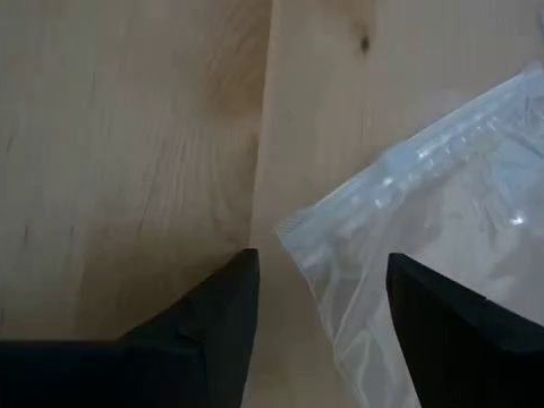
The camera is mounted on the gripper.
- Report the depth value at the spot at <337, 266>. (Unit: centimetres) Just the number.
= 12.2
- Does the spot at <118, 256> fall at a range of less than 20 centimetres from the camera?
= Yes.
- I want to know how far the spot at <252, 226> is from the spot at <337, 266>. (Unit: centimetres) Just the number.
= 3.2
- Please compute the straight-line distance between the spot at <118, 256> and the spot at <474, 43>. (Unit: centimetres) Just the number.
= 17.0
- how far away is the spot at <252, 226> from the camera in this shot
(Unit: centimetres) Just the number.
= 11.4
